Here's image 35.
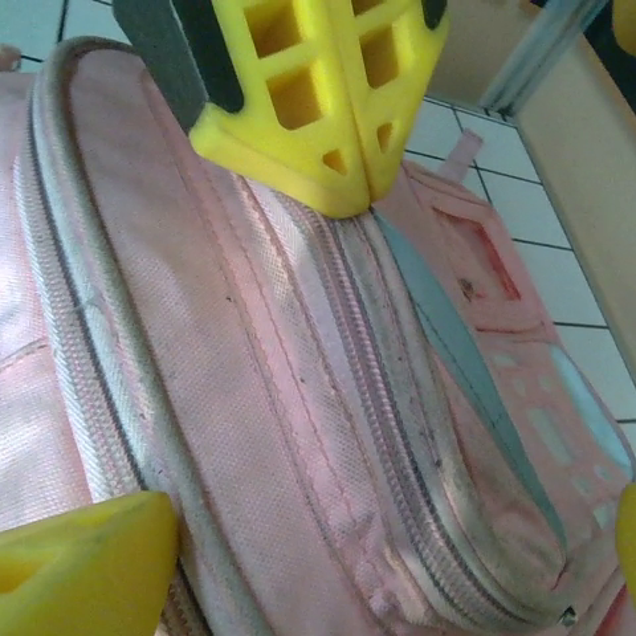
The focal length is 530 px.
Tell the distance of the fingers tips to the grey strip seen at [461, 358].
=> about 0.045 metres
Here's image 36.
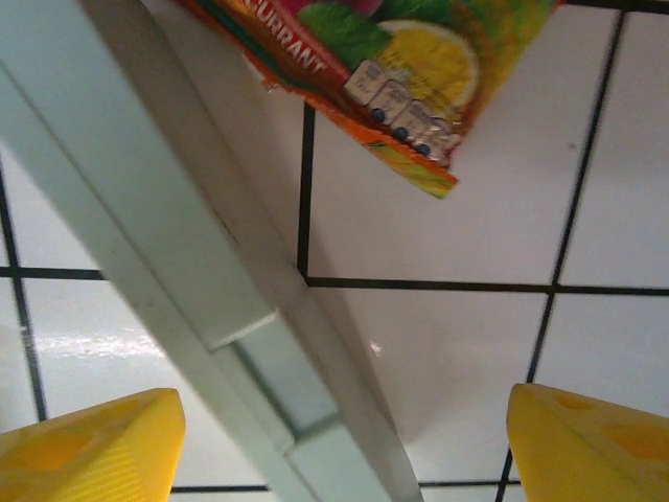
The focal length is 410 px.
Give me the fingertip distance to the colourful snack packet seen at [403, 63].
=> about 0.085 metres
